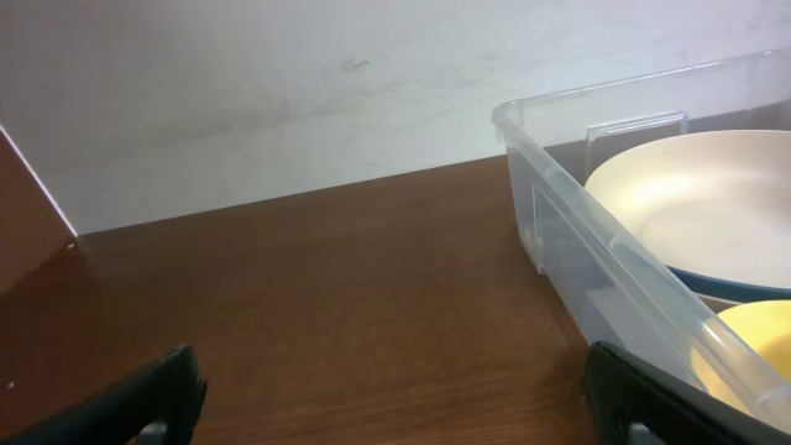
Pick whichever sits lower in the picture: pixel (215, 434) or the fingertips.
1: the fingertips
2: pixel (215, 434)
2: pixel (215, 434)
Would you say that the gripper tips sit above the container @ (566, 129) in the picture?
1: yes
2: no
2: no
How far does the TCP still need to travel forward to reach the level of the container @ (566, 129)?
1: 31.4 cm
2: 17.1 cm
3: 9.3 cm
1: 31.4 cm
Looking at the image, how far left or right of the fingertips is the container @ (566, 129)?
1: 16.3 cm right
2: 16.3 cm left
1: 16.3 cm right
